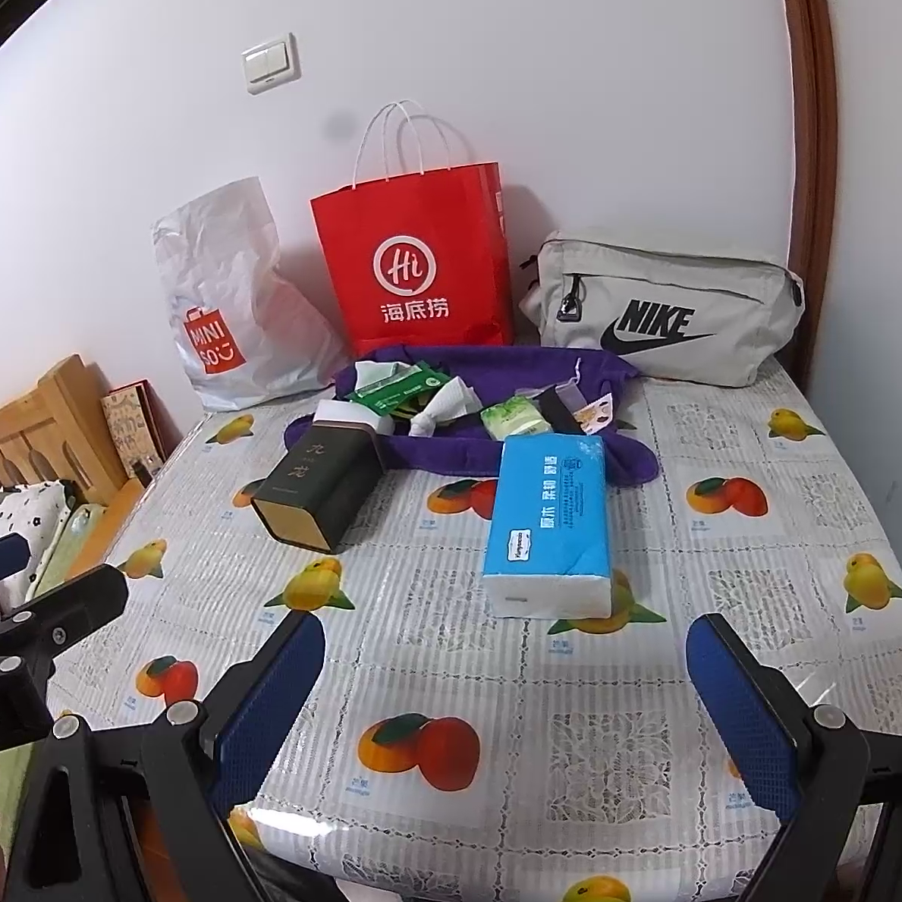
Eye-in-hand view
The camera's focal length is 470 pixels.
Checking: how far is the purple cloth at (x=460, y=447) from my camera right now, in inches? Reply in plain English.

The camera sees the purple cloth at (x=460, y=447) at a depth of 17.8 in.

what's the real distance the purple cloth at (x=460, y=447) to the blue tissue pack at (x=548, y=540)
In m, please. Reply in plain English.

distance from the purple cloth at (x=460, y=447) to the blue tissue pack at (x=548, y=540) is roughly 0.167 m

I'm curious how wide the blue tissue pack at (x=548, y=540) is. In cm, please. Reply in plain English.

To fit around the blue tissue pack at (x=548, y=540), the fingers should spread 8.4 cm.

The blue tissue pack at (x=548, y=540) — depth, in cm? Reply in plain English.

Along the camera's viewing axis, the blue tissue pack at (x=548, y=540) is 32.3 cm out.

